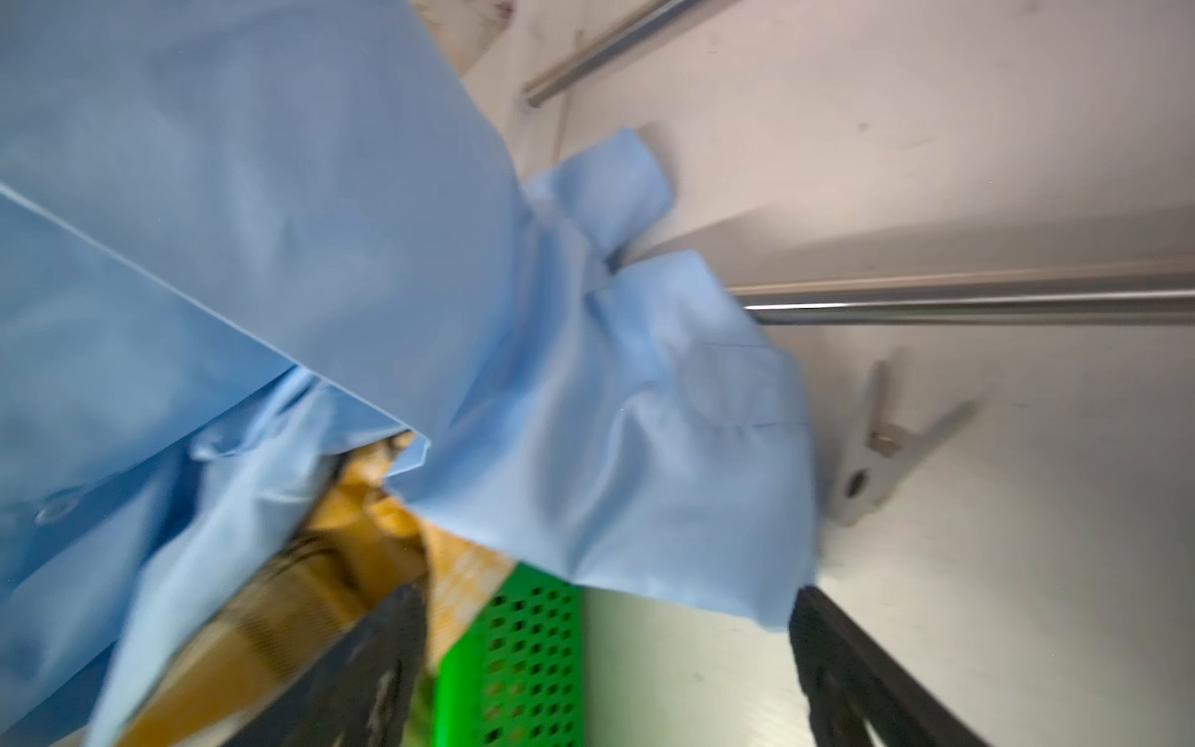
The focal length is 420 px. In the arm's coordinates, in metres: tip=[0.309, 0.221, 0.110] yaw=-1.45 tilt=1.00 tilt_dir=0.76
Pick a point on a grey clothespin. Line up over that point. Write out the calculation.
Grey clothespin: at (881, 452)
Going straight down, the gripper lands at: (782, 563)
Offset right in the picture ≈ 0.040 m
Offset up in the picture ≈ 0.038 m
Picture right, in the arm's axes = (cos(yaw), sin(yaw)) = (cos(-1.45), sin(-1.45)) = (0.121, -0.993)
Picture up, in the arm's axes = (-sin(yaw), cos(yaw)) = (0.993, 0.121)
Move = offset right × picture right + offset up × picture up = 0.040 × (0.121, -0.993) + 0.038 × (0.993, 0.121) = (0.043, -0.035) m
Target = tip + move = (0.309, 0.221) + (0.043, -0.035) = (0.352, 0.186) m
Distance to move = √(0.043² + (-0.035)²) = 0.055 m
Lined up before moving (within 0.02 m)? 0.055 ≥ 0.02, so no
